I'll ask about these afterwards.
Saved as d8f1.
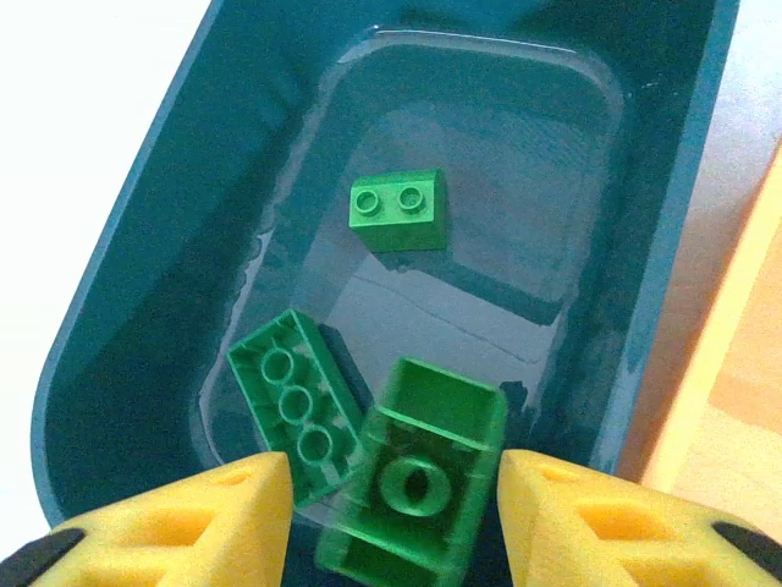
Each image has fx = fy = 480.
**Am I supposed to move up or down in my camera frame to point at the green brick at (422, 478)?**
Down.

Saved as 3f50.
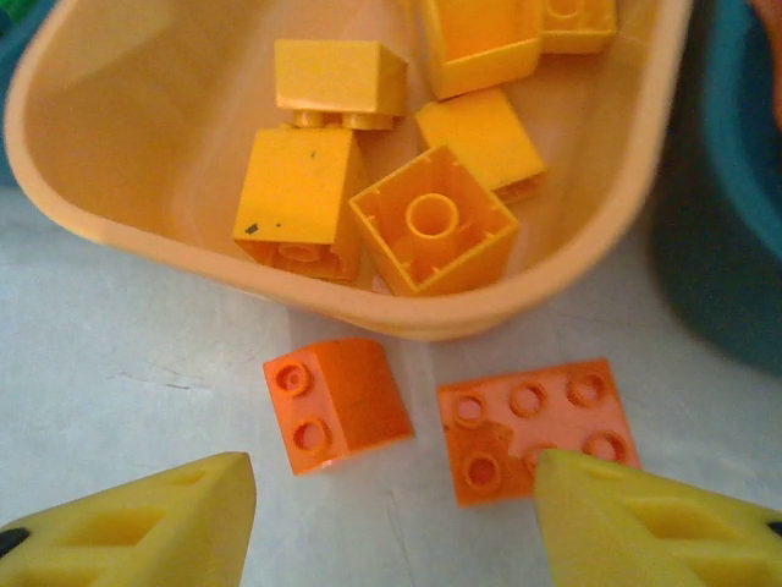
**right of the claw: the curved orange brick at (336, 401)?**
No.

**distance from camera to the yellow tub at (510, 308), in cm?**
Approximately 9 cm.

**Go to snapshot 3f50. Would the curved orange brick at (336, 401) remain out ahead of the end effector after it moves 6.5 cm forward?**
No.

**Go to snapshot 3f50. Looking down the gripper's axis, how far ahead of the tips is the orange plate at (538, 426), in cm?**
Approximately 3 cm.

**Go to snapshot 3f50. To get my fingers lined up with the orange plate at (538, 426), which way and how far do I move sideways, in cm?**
4 cm right.

